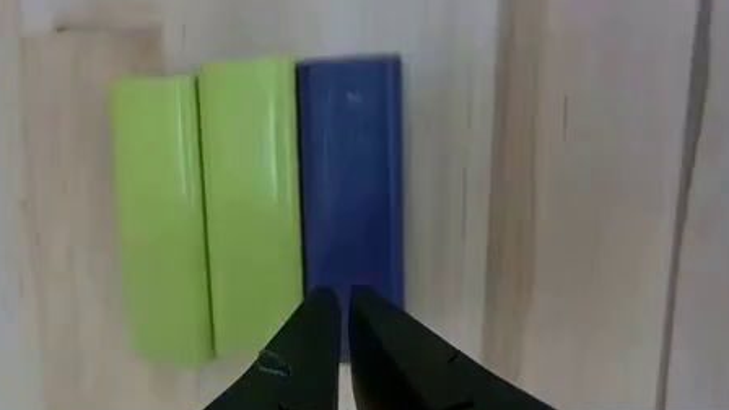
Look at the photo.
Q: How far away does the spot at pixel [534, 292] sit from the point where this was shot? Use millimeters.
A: 143 mm
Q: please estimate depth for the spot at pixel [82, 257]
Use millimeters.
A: 150 mm
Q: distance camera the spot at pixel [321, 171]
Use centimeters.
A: 12.9 cm
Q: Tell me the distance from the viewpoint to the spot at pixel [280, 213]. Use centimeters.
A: 13.1 cm
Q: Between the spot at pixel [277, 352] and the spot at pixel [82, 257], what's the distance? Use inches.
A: 4.2 in
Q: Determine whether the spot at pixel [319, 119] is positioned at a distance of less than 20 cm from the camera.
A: Yep
